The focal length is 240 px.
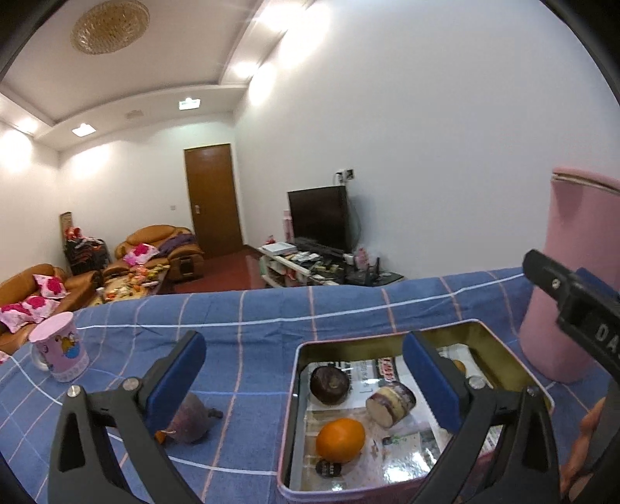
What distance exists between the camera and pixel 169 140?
338.3 centimetres

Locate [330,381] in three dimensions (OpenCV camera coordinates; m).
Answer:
(0.025, 0.104, 0.194)

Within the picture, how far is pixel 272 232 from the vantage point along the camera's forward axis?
314.9 cm

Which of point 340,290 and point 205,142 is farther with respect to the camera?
point 205,142

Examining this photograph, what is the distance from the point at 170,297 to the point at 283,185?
239.6 centimetres

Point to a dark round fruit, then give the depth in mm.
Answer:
(330,385), 191 mm

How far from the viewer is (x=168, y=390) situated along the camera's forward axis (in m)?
0.067

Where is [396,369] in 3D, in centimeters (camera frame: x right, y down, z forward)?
(9.8, 10.9, 21.7)

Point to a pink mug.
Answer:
(60, 353)

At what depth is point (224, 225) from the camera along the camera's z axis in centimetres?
426.2

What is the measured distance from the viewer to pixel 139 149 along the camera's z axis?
3139 mm

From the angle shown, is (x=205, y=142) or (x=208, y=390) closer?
(x=208, y=390)

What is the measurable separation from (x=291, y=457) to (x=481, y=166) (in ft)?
3.746

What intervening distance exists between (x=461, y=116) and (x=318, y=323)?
3.662 ft

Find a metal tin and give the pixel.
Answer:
[298,372]

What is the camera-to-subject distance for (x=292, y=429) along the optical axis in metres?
0.151

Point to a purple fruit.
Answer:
(191, 421)

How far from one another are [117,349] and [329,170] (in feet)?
5.860

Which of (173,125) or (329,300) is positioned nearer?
(329,300)

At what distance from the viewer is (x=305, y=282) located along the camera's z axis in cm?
164.3

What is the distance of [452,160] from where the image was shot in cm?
86.6
